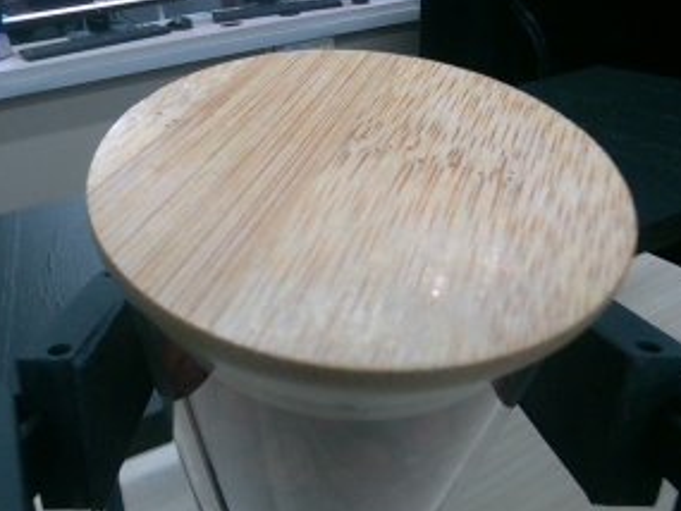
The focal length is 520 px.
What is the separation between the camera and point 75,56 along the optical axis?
4.443ft

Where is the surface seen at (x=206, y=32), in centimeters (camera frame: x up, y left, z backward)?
(65.9, 39.5, -148.3)

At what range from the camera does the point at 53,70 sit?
1313mm

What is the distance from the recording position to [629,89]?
387mm

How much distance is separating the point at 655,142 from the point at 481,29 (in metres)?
1.175

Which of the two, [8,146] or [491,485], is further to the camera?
[8,146]

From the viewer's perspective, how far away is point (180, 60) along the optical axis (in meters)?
1.447

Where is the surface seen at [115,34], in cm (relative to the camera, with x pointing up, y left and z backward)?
(67.5, 68.5, -150.5)

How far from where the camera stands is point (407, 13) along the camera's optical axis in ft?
5.459

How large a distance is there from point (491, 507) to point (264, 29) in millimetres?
1481

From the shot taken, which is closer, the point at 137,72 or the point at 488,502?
the point at 488,502

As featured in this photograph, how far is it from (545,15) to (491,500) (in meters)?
1.251

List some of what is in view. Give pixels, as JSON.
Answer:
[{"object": "white jar", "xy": [316, 464]}]

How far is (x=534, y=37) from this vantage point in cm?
129.8

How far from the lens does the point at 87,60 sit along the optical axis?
1.346m

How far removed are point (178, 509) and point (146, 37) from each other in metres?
1.509

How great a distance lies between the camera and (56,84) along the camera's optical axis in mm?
1331
